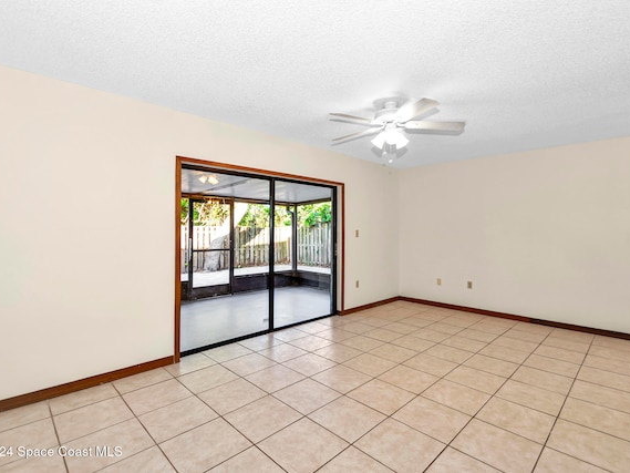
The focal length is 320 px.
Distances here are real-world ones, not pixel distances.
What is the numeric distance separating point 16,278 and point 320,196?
3693 millimetres

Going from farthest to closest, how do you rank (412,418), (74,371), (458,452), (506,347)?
(506,347) > (74,371) > (412,418) > (458,452)

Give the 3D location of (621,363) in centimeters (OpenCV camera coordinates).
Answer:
(308, 128, 307)

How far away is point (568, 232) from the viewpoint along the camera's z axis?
414cm

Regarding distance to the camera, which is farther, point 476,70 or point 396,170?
point 396,170

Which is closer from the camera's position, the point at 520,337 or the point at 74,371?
the point at 74,371

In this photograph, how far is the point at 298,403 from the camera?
2.45 meters

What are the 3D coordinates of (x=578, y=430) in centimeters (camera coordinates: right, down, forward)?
(177, 130, 205)

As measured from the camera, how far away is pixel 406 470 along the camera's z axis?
1.75m

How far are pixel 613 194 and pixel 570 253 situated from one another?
0.87 meters

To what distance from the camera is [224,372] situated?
3.00 metres

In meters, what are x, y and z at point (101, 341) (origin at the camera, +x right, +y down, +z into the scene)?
(-1.85, 0.91, 2.82)

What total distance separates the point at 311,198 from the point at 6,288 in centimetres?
378

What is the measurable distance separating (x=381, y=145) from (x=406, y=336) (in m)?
2.36

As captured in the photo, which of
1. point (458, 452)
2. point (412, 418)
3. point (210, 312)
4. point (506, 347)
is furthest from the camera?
point (210, 312)

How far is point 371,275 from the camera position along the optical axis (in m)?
5.40

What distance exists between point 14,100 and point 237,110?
165cm

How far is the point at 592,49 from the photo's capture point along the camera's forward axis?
6.51ft

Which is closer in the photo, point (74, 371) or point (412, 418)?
point (412, 418)

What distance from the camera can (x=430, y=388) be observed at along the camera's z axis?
264 cm

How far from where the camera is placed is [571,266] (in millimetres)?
4129

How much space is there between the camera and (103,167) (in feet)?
9.25

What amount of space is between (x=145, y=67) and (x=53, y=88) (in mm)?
858
